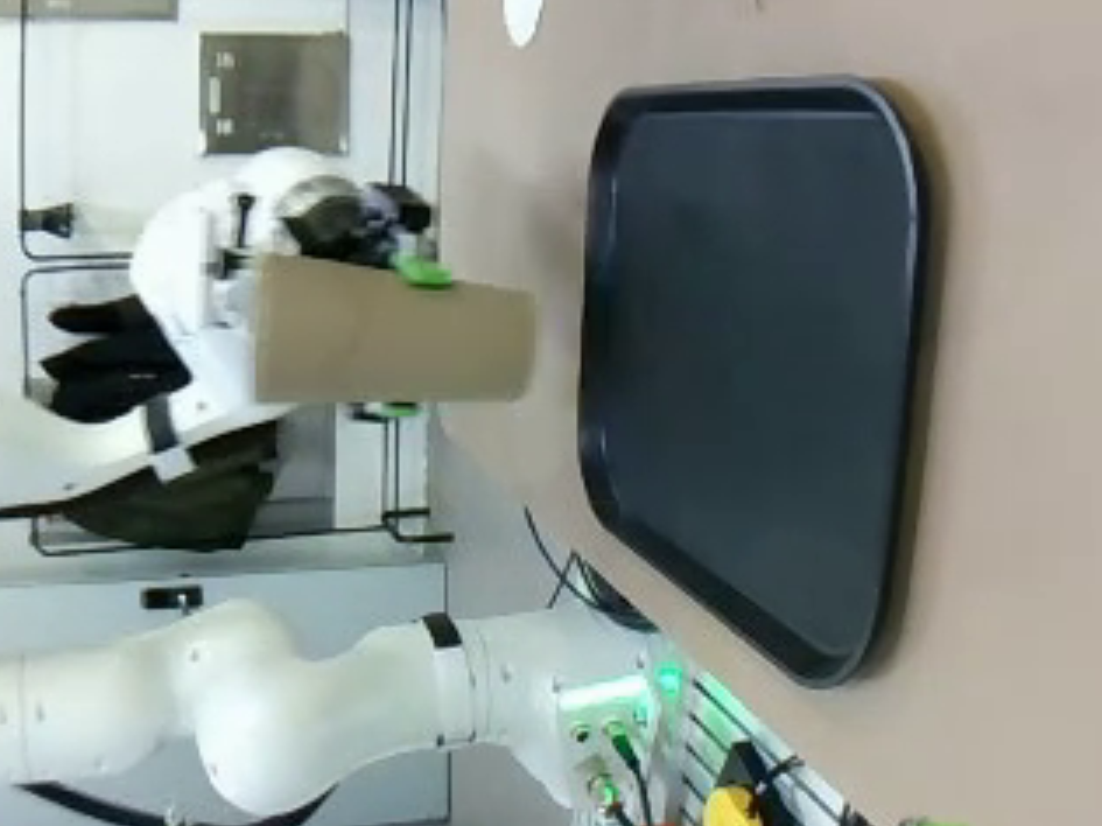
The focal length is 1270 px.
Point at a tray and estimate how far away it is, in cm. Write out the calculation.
Pixel: (753, 341)
Opposite edges: (737, 628), (764, 82)
Apparent span = sqrt((764 - 737)^2 + (628 - 82)^2) = 547 px
Actual span ≈ 26.4 cm
Depth = focal length * actual span / apparent span = 1270 * 26.4 / 547 = 61.3 cm
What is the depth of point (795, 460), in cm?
57.6
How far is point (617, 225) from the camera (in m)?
0.754
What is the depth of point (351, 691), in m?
0.994
